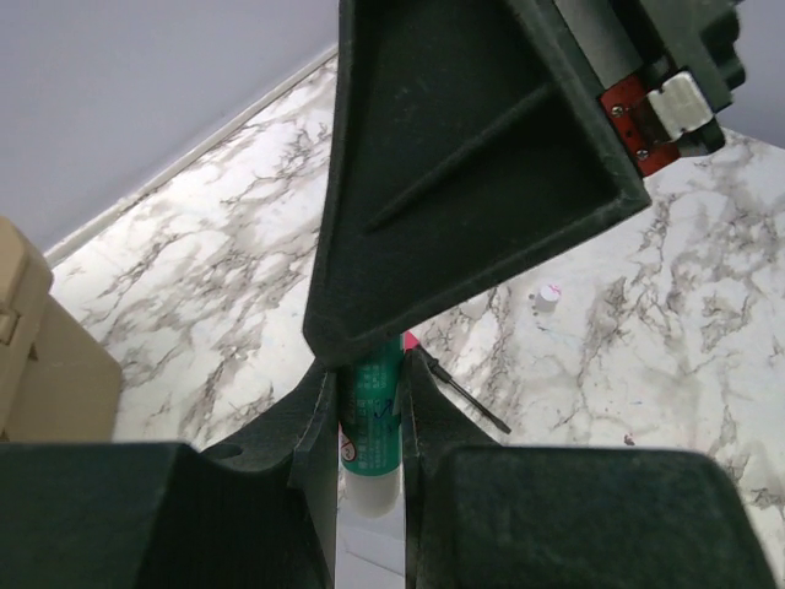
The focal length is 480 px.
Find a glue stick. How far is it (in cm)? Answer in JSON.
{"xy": [369, 383], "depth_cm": 11.3}
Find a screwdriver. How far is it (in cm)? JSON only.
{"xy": [448, 377], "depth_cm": 42.8}
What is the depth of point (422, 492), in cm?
3.1
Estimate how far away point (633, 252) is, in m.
0.507
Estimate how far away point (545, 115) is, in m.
0.083
